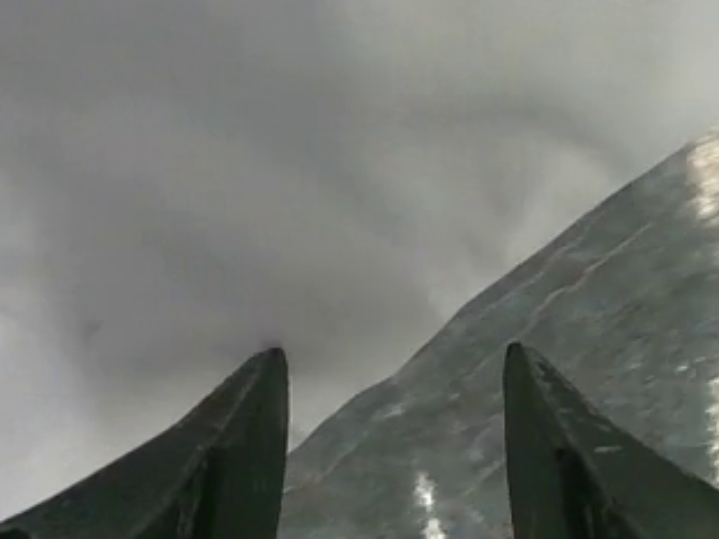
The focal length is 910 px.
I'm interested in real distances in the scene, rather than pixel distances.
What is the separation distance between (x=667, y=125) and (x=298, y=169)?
0.208ft

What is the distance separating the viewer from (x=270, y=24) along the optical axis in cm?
13.9

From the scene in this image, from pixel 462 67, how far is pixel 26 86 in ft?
0.22

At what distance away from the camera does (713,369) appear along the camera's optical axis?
179mm

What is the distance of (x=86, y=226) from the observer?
0.15 m

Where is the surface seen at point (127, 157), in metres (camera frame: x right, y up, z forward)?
(-0.037, 0.018, 0.148)

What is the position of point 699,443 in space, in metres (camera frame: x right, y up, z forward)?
(0.072, -0.037, 0.188)

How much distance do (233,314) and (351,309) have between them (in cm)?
2.1

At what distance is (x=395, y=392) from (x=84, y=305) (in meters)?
0.06

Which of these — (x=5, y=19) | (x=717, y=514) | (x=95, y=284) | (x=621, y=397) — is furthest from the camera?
(x=621, y=397)

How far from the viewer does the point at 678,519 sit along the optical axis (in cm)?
7.8

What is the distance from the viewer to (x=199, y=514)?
0.08 metres

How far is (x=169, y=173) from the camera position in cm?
15.0

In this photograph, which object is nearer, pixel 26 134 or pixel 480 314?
pixel 26 134

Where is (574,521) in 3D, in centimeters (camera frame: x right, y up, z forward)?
(2.0, -2.3, 8.2)

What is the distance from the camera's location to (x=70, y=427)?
0.17 metres

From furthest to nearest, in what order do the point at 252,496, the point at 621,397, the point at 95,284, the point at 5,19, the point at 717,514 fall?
the point at 621,397, the point at 95,284, the point at 5,19, the point at 252,496, the point at 717,514

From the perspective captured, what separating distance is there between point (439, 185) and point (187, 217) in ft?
0.14

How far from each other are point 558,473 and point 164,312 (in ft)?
0.30

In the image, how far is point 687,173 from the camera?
15.7cm

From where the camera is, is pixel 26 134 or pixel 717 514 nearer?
pixel 717 514

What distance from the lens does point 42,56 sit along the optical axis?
13.9cm

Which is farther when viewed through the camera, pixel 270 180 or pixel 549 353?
pixel 549 353
